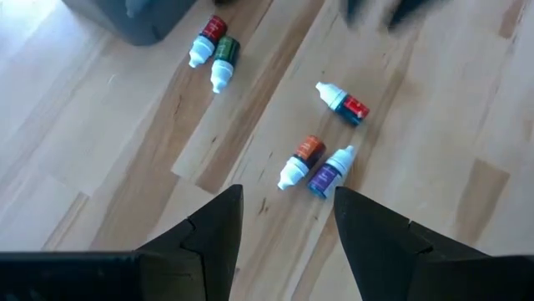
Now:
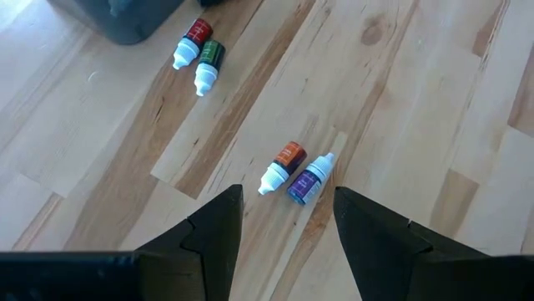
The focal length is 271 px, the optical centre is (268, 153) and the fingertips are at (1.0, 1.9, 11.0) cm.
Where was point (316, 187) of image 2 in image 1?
[336, 181]
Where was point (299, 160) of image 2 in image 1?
[318, 154]
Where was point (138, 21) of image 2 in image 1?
[154, 21]
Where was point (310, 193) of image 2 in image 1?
[331, 187]
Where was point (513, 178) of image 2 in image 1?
out of view
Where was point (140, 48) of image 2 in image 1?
[157, 49]
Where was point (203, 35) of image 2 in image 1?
[218, 32]
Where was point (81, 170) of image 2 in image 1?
[104, 169]
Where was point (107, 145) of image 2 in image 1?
[128, 145]
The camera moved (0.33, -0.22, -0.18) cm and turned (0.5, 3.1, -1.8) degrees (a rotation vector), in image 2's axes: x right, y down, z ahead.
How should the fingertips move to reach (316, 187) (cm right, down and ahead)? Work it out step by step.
In image 1: (336, 181)
Lens distortion: small
With the camera's turn undone = (336, 181) rotated by (-0.5, -3.1, 1.8) degrees = (320, 185)
Parallax in x = 320 - 316 = 4 px, too small to triangulate
Depth by eye ~ 21.2 cm
Right of the camera = (x - centre x) * depth / focal length = (316 - 268) * 21.2 / 271 = 3.8 cm
Down from the camera = (y - centre y) * depth / focal length = (187 - 153) * 21.2 / 271 = 2.7 cm
Offset = (right, down, depth) - fingertips = (3.8, 2.7, 21.2) - (1.0, 1.9, 11.0) = (2.8, 0.8, 10.2) cm
Is that point where the fingertips would close? no
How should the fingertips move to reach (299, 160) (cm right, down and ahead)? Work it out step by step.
In image 1: (318, 154)
Lens distortion: small
With the camera's turn undone = (318, 154) rotated by (-0.5, -3.1, 1.8) degrees = (303, 158)
Parallax in x = 303 - 299 = 4 px, too small to triangulate
Depth by eye ~ 21.8 cm
Right of the camera = (x - centre x) * depth / focal length = (299 - 268) * 21.8 / 271 = 2.5 cm
Down from the camera = (y - centre y) * depth / focal length = (160 - 153) * 21.8 / 271 = 0.6 cm
Offset = (right, down, depth) - fingertips = (2.5, 0.6, 21.8) - (1.0, 1.9, 11.0) = (1.5, -1.3, 10.8) cm
Is that point where the fingertips would close? no
